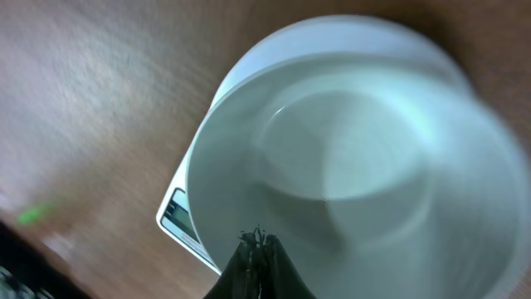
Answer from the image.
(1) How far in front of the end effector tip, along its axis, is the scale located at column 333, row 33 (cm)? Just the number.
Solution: 5.9
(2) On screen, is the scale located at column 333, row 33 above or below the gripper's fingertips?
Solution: above
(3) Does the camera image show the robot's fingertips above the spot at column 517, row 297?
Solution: yes
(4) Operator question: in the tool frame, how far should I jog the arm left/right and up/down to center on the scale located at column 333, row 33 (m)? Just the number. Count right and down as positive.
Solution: (0.031, -0.068)
